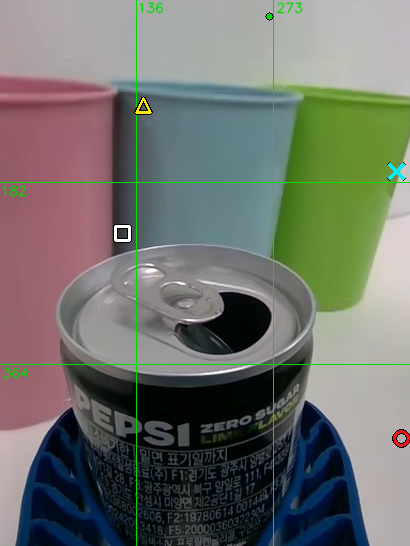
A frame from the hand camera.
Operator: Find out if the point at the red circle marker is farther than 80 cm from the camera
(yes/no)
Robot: no
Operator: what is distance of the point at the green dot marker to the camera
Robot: 45.3 cm
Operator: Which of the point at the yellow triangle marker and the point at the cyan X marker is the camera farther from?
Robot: the point at the cyan X marker
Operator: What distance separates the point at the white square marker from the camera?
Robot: 34.5 cm
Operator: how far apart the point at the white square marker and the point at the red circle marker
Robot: 26.5 cm
